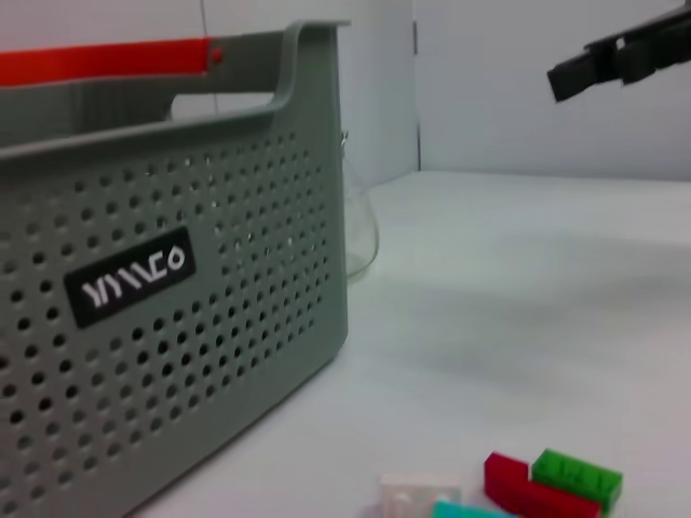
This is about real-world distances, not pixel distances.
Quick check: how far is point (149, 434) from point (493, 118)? approximately 74.4 cm
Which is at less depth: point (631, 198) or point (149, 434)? point (149, 434)
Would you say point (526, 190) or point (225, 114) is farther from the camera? point (526, 190)
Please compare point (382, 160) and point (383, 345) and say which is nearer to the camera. point (383, 345)
